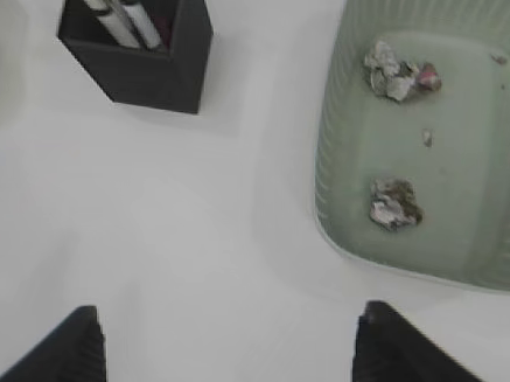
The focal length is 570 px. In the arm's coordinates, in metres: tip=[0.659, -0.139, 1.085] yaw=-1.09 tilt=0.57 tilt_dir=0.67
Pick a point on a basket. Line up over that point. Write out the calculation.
Basket: pixel (508, 32)
Where the gripper would land: (267, 287)
Error right in the picture ≈ 0.178 m
Error up in the picture ≈ 0.183 m
Picture right, in the arm's axes = (cos(yaw), sin(yaw)) = (cos(-1.09), sin(-1.09)) = (0.462, -0.887)
Picture up, in the arm's axes = (-sin(yaw), cos(yaw)) = (0.887, 0.462)
Move = error right × picture right + error up × picture up = 0.178 × (0.462, -0.887) + 0.183 × (0.887, 0.462) = (0.245, -0.073) m
New position = tip + move = (0.659, -0.139) + (0.245, -0.073) = (0.904, -0.212) m
Length of the move = √(0.245² + (-0.073)²) = 0.256 m
Already lined up (within 0.02 m)? 0.256 ≥ 0.02, so no
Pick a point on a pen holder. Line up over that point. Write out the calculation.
Pen holder: pixel (138, 76)
Where the gripper would land: (267, 287)
Error right in the picture ≈ -0.083 m
Error up in the picture ≈ 0.144 m
Picture right, in the arm's axes = (cos(yaw), sin(yaw)) = (cos(-1.09), sin(-1.09)) = (0.462, -0.887)
Picture up, in the arm's axes = (-sin(yaw), cos(yaw)) = (0.887, 0.462)
Move = error right × picture right + error up × picture up = -0.083 × (0.462, -0.887) + 0.144 × (0.887, 0.462) = (0.089, 0.140) m
New position = tip + move = (0.659, -0.139) + (0.089, 0.140) = (0.748, 0.001) m
Length of the move = √(0.089² + 0.140²) = 0.166 m
Already lined up (within 0.02 m)? 0.166 ≥ 0.02, so no
